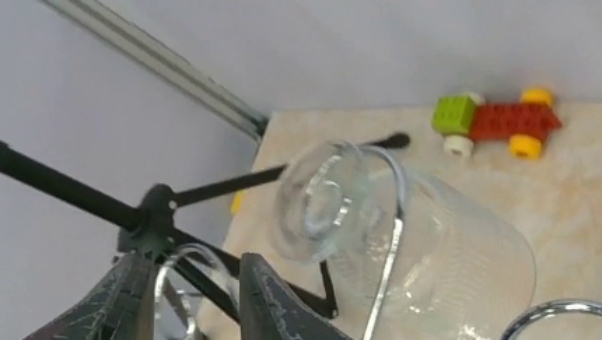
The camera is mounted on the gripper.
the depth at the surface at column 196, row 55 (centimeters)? It's roughly 76.3cm from the lens.
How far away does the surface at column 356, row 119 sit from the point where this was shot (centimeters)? Close to 75.3cm.
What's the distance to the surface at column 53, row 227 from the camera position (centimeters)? The camera is 69.0cm from the surface at column 53, row 227.
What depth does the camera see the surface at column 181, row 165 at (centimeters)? The camera is 82.1cm from the surface at column 181, row 165.
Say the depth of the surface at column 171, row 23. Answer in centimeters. Somewhere near 69.4cm.
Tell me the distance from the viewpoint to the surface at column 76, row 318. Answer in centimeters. Approximately 9.4cm.
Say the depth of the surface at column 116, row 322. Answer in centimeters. 9.2cm, roughly.
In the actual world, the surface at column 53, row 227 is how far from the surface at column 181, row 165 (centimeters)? They're about 19.9cm apart.
